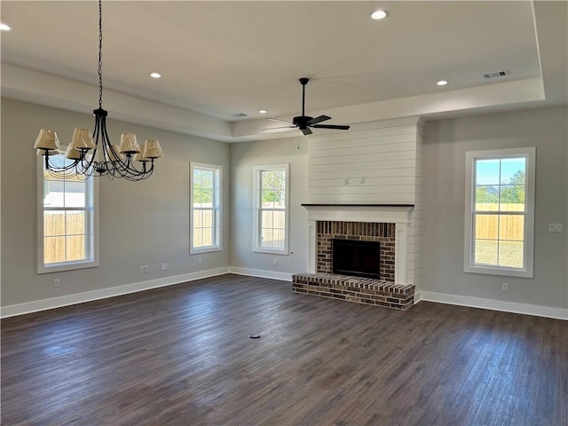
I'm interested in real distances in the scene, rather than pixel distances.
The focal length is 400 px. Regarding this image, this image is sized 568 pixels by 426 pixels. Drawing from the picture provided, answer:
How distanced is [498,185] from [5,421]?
6248 millimetres

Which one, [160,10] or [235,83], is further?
[235,83]

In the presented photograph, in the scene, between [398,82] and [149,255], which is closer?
[398,82]

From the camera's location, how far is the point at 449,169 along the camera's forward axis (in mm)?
6199

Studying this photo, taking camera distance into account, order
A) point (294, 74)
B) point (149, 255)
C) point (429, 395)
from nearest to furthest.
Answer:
point (429, 395)
point (294, 74)
point (149, 255)

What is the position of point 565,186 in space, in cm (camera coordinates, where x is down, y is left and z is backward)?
(-35, -381, -536)

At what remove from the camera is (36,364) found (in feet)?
12.1

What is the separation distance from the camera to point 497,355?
4.05m

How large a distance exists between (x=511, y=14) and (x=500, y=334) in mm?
3482

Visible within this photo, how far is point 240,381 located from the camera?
3395 mm

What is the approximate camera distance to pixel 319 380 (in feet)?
11.3

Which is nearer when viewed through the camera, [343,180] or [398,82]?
[398,82]

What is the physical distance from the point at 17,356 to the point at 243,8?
12.7 feet

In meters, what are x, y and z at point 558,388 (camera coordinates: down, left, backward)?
(1.47, -2.31, -3.33)

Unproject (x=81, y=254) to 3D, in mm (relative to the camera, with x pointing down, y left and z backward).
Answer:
(639, 3142, -6141)

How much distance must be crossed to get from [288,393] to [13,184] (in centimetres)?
457

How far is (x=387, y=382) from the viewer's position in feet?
11.2

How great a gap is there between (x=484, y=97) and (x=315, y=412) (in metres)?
4.68

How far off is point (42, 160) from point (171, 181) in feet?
7.59

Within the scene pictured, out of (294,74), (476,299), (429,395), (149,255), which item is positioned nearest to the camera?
(429,395)

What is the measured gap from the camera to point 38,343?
14.0ft

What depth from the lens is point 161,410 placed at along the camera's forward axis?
2.90 meters

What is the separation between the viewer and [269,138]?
26.6 ft
